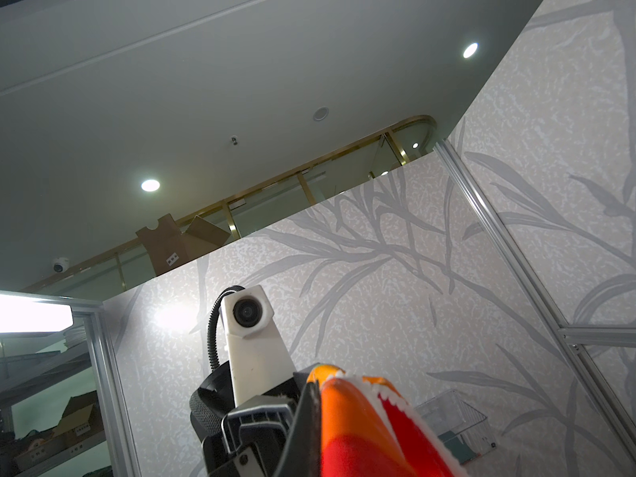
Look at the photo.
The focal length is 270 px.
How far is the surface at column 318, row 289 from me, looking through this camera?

Roughly 0.70 meters

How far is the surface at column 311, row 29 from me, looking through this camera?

Roughly 1.56 meters

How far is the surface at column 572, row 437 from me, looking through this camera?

Roughly 0.60 meters

